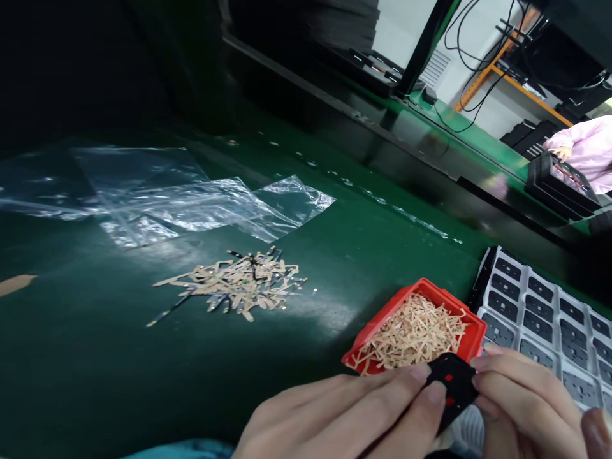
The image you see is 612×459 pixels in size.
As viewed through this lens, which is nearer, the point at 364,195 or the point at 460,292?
the point at 460,292

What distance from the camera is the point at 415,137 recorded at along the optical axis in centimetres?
71.7

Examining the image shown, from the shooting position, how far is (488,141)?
0.689 m

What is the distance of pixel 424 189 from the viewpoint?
33.82 inches

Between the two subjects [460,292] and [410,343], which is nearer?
[410,343]

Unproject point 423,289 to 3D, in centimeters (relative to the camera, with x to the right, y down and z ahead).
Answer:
(15.3, 12.0, 25.7)

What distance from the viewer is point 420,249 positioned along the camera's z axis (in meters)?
0.313

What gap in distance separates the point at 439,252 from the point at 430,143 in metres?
0.699

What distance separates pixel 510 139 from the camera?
1627 mm

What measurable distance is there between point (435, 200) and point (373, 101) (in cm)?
58.2

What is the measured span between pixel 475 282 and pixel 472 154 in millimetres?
728

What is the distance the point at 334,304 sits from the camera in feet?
0.892

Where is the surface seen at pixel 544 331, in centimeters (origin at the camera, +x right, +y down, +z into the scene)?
(38.9, 25.4, 21.5)

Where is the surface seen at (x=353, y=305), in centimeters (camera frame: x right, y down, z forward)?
(5.5, 13.2, 27.2)

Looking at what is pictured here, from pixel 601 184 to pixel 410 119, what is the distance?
1.034 m

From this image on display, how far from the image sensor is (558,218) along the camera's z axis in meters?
0.481

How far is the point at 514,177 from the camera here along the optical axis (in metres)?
0.556

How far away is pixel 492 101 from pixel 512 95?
0.230 m

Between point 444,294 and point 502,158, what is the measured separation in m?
0.944

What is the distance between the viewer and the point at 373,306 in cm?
27.3
